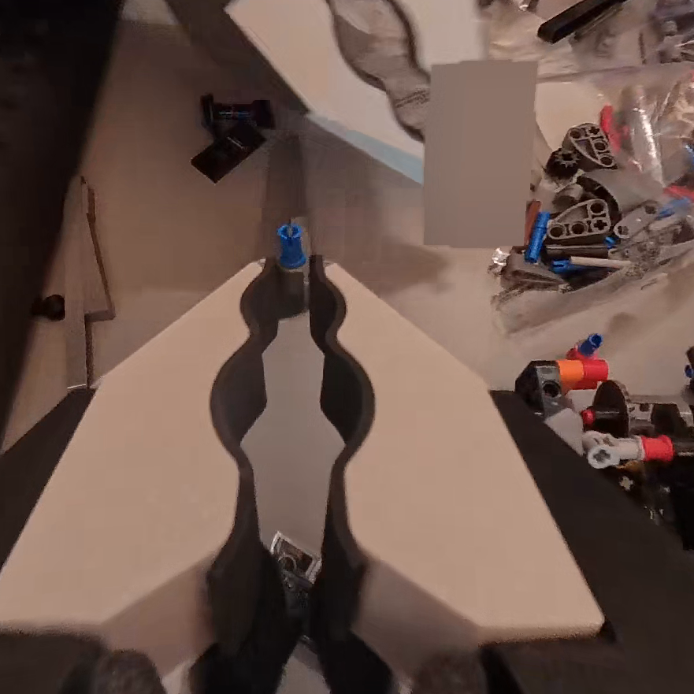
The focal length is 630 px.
The small blue pin at pixel column 289, row 242 is how far from the grey table at pixel column 193, row 226? Round it.
=> 6 in
am i right that point column 219, row 576 is further from camera than the grey table at pixel column 193, row 226
=> Nope
What is the Euclidean distance between point column 163, row 633 and point column 384, row 261? Round it.
=> 8 in
What's the distance to the small blue pin at pixel column 289, row 242 from the camera position? Round it.
=> 5 in
